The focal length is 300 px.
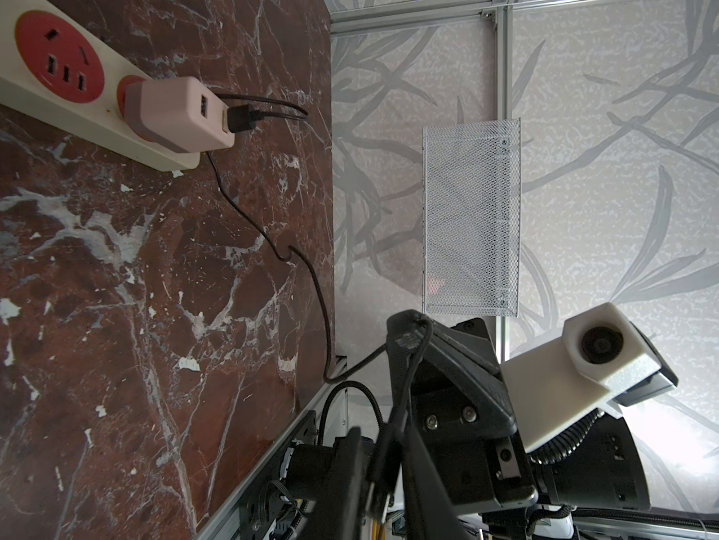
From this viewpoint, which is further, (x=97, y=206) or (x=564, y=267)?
(x=564, y=267)

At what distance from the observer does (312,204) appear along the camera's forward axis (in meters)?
0.56

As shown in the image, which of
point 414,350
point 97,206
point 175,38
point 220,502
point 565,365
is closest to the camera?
point 414,350

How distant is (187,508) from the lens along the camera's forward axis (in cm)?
28.5

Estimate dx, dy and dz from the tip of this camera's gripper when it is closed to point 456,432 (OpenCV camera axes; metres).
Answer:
(0.044, 0.031, 0.063)

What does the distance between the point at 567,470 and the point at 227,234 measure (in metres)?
0.35

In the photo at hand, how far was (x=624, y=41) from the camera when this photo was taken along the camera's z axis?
57.7 centimetres

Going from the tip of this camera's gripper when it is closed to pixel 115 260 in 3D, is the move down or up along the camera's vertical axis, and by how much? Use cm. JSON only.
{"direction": "up", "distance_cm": 5.6}

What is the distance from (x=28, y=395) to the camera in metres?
0.18

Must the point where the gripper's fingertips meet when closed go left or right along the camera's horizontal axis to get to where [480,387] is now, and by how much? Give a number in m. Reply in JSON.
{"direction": "right", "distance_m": 0.053}

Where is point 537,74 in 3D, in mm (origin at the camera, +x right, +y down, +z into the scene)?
(385, -396, 620)

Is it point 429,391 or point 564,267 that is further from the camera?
point 564,267

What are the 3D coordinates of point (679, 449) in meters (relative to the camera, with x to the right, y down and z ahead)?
(0.684, 0.358, 0.590)

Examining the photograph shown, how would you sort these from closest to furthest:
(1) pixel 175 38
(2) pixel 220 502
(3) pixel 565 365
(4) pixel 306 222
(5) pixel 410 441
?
1. (5) pixel 410 441
2. (3) pixel 565 365
3. (1) pixel 175 38
4. (2) pixel 220 502
5. (4) pixel 306 222

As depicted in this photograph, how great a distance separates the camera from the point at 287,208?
0.46 metres

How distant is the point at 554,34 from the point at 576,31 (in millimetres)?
42

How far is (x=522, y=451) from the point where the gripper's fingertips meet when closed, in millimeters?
115

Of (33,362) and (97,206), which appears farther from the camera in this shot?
(97,206)

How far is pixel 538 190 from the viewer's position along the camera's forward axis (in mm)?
632

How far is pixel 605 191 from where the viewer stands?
23.63 inches

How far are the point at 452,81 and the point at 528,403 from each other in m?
0.69

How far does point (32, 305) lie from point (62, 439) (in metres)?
0.08

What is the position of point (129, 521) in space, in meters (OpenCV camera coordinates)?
(-0.166, 0.171, 0.234)

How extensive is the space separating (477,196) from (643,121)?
382mm

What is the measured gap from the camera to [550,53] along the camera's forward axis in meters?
0.61

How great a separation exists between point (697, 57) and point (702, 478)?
0.81 metres

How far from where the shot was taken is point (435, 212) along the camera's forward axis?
60.4cm
